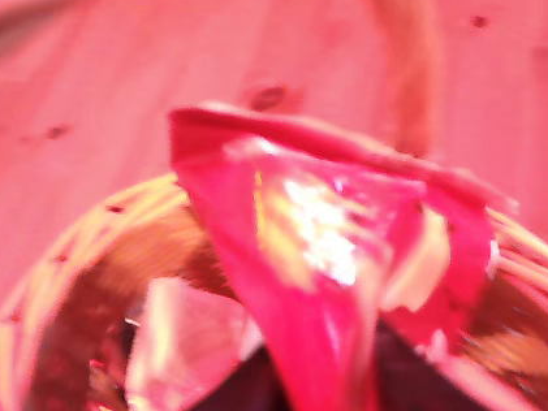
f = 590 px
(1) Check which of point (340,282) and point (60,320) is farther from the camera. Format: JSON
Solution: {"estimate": "point (60,320)"}
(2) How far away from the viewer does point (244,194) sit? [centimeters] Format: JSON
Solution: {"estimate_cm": 9.7}
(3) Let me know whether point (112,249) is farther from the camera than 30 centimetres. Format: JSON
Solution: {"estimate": false}
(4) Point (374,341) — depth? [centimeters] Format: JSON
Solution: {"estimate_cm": 11.6}
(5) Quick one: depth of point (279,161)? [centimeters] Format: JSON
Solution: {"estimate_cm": 9.9}
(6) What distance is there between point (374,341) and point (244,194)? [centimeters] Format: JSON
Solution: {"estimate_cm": 4.3}
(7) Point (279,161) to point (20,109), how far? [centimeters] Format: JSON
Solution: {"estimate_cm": 37.9}
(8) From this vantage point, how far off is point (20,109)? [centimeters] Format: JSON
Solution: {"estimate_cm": 42.9}
